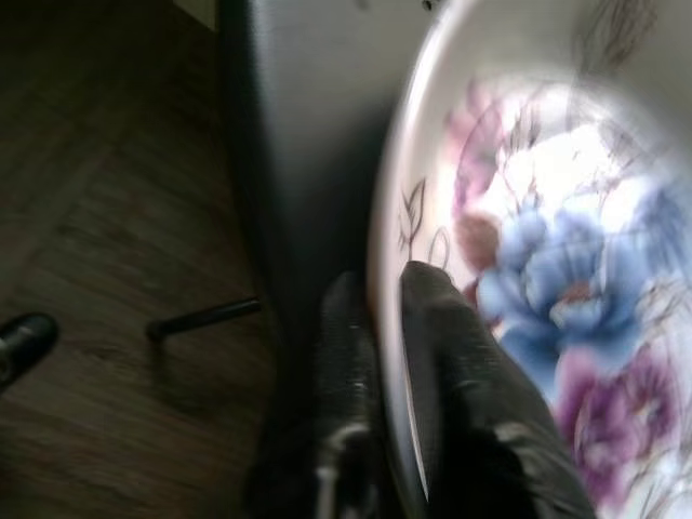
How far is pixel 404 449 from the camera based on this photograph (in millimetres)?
67

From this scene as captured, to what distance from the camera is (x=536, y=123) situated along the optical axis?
13.2 centimetres

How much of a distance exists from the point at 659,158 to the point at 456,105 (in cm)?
8.9

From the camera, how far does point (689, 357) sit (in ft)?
0.45

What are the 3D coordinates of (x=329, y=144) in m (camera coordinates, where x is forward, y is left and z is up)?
(0.109, 0.004, 0.027)

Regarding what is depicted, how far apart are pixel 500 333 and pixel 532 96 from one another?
0.07 meters

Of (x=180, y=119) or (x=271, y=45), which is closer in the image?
(x=271, y=45)

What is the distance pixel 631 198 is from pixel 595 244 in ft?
0.09

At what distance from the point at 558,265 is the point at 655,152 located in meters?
0.07

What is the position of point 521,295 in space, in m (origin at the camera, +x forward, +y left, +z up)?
(0.118, -0.047, -0.012)

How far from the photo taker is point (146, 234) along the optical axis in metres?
0.79

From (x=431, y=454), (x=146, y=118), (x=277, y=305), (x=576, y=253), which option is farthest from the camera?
(x=146, y=118)

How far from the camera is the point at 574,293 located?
0.12m

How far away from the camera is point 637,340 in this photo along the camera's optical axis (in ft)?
0.42

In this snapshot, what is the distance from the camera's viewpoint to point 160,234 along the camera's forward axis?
801 mm

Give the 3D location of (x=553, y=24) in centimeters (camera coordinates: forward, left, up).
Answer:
(12.2, -5.8, 6.4)

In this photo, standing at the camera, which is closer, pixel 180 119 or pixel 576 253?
pixel 576 253

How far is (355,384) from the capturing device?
0.197 ft

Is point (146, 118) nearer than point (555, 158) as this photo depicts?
No

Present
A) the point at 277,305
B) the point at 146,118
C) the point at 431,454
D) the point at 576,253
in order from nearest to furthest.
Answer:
1. the point at 431,454
2. the point at 277,305
3. the point at 576,253
4. the point at 146,118

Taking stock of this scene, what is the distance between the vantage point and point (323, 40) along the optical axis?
115 mm

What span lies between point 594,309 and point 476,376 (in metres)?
0.08
